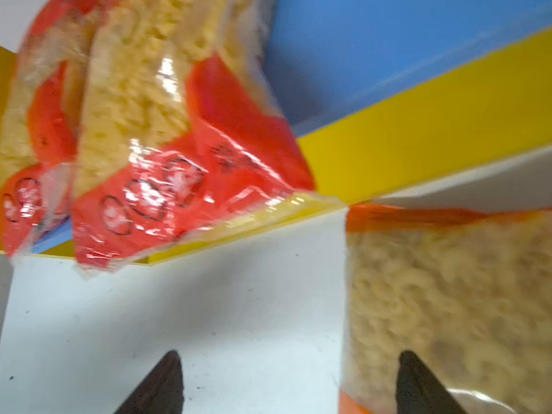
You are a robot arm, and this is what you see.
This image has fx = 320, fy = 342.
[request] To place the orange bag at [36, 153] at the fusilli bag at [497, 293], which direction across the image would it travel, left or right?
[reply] right
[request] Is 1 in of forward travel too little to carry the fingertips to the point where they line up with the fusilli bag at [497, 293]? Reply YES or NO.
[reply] YES
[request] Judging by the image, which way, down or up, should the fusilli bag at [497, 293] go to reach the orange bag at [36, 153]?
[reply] up
